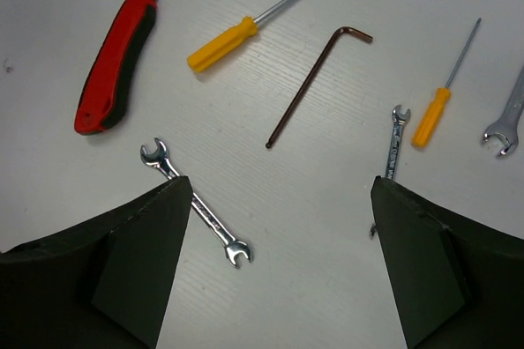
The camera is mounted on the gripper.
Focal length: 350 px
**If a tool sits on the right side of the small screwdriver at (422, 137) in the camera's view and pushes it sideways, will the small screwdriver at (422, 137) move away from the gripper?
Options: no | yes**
no

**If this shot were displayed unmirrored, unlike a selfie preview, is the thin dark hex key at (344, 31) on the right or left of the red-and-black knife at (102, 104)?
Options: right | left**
right

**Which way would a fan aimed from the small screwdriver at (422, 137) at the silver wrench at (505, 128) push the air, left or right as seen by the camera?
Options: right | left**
right

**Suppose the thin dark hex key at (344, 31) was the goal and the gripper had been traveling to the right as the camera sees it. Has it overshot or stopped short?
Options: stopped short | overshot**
stopped short

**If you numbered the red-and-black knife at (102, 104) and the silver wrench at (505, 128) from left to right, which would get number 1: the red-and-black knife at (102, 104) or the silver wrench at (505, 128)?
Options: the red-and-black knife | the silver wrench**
the red-and-black knife

